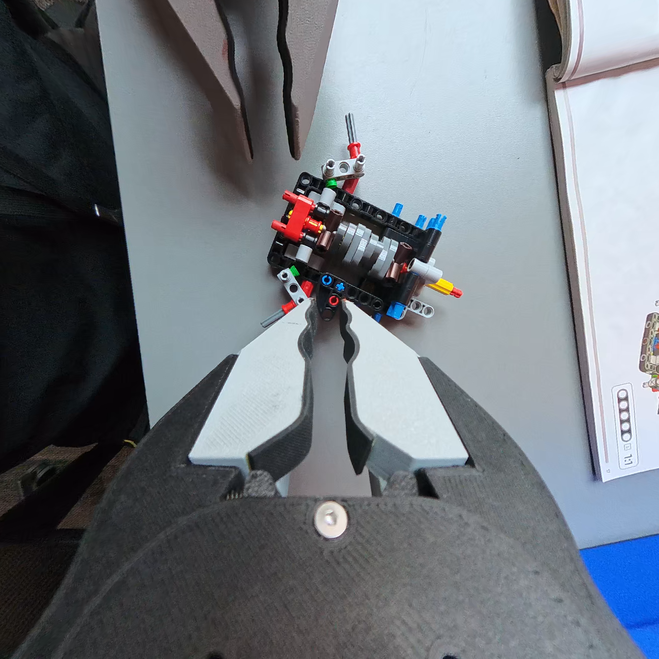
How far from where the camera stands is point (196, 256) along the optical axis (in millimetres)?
172

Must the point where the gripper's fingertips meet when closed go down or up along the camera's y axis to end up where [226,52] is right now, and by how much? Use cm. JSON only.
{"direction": "up", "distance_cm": 9.4}

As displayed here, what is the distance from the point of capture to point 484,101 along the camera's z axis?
0.165 metres

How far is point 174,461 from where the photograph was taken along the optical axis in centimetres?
6.3

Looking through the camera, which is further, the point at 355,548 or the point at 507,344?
the point at 507,344

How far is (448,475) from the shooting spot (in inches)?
2.41

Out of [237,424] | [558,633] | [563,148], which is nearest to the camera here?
[558,633]

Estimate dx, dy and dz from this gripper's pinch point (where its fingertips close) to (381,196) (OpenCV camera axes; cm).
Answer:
(3.3, -6.8, 1.8)

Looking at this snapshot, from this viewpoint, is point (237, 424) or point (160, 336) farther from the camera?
point (160, 336)

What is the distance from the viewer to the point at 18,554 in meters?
0.209

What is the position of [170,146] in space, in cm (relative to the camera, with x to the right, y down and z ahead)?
(-9.4, -10.8, 16.3)

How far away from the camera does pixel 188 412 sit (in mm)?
75

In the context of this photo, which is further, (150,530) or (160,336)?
(160,336)

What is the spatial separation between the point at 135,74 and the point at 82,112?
91 mm

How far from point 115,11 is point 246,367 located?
8.58 inches

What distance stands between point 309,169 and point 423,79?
3.32 inches

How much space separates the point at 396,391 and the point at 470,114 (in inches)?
7.15

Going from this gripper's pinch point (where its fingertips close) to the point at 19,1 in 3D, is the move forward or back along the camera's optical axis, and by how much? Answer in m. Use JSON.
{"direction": "forward", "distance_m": 0.123}

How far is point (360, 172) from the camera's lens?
0.501 ft

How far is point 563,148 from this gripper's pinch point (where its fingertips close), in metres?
0.169

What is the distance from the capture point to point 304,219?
144 millimetres

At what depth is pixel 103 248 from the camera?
0.186 metres

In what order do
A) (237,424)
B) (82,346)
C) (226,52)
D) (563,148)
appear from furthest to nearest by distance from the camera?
(82,346) > (563,148) > (226,52) > (237,424)

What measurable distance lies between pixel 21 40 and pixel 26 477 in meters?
1.249

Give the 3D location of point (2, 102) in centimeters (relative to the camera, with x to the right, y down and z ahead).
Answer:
(-17.3, -12.0, 14.6)

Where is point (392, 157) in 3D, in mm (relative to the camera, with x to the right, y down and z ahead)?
(38, -104, 168)

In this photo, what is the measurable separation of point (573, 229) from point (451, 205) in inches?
3.02
